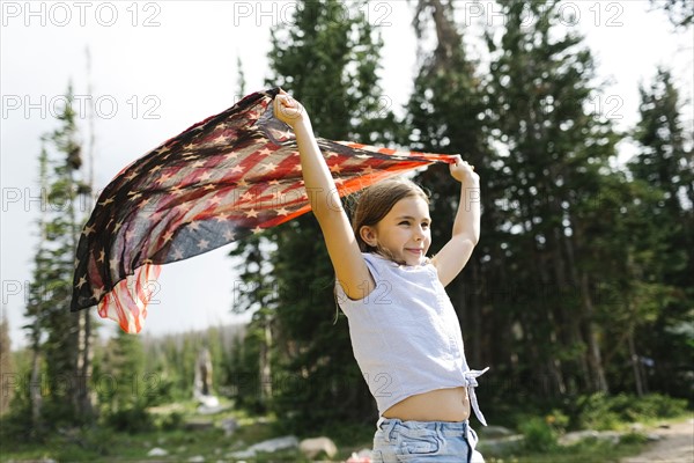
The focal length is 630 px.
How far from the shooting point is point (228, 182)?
388 centimetres

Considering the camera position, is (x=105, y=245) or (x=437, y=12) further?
(x=437, y=12)

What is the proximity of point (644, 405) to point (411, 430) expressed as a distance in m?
16.9

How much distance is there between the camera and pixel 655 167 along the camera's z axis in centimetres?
2772

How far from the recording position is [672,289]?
1869 cm

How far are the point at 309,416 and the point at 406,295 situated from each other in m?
15.5

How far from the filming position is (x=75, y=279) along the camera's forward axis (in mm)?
3760

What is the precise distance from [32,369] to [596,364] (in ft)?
63.9

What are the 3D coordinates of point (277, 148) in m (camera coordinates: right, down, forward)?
(-0.42, -0.49, 3.77)

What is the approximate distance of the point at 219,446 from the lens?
18.3 metres

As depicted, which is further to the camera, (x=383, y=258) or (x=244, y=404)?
(x=244, y=404)

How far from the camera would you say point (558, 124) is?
62.6 feet

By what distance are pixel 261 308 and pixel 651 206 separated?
14.8 metres

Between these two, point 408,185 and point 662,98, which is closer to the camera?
point 408,185

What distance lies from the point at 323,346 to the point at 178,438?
6.97 metres

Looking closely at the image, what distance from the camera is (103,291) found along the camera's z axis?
3.79m

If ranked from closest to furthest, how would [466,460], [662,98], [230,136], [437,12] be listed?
1. [466,460]
2. [230,136]
3. [437,12]
4. [662,98]

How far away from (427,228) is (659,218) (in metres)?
20.8

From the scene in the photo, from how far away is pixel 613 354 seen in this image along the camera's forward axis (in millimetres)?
20062

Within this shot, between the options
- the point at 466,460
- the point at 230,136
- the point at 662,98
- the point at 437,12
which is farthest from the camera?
the point at 662,98

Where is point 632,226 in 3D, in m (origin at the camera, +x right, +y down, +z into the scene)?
(8.32, -0.15, 18.42)

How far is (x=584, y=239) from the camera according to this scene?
62.1ft

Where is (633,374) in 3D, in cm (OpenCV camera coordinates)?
(984, 491, 2170)
